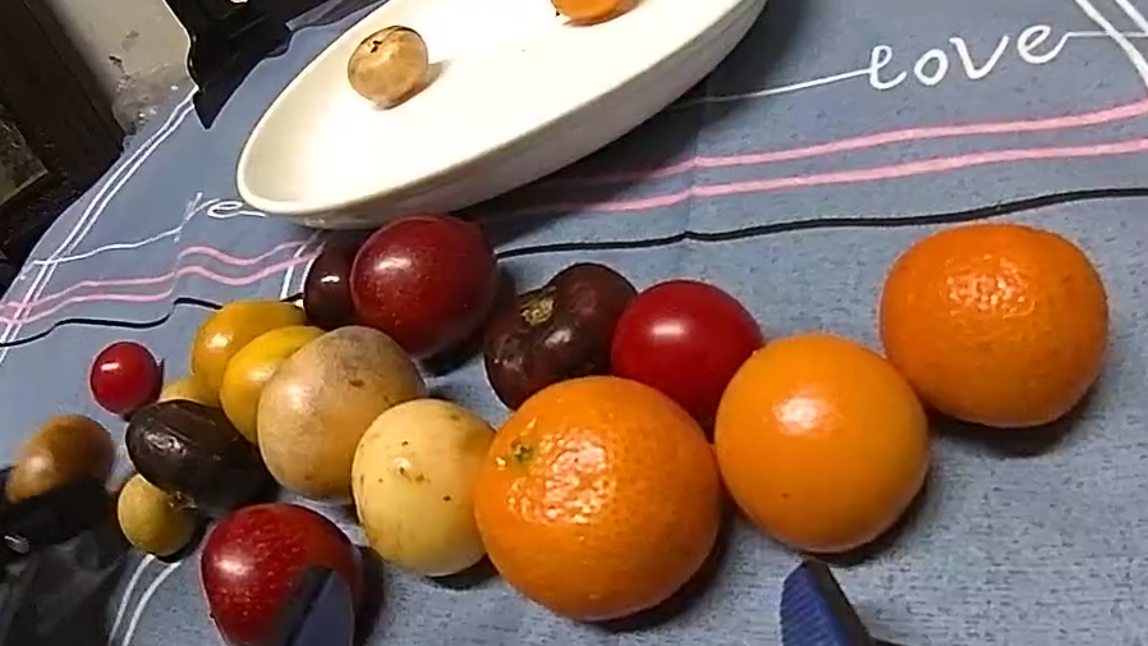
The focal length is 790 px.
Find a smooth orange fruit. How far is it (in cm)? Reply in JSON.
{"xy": [598, 507], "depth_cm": 12.9}
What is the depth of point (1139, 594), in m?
0.10
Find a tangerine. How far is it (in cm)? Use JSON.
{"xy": [990, 316], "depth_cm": 11.8}
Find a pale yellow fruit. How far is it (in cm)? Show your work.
Pixel: (422, 454)
Edges: (413, 571), (427, 399)
Apparent span = √((427 − 413)² + (571 − 399)²) = 173 px
Physical span ≈ 3.7 cm
Depth = focal length × physical span ÷ apparent span = 790 × 3.7 ÷ 173 = 16.9 cm
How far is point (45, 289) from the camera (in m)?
0.45
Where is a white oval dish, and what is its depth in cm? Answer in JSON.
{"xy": [528, 91], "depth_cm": 30.8}
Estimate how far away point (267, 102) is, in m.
0.47
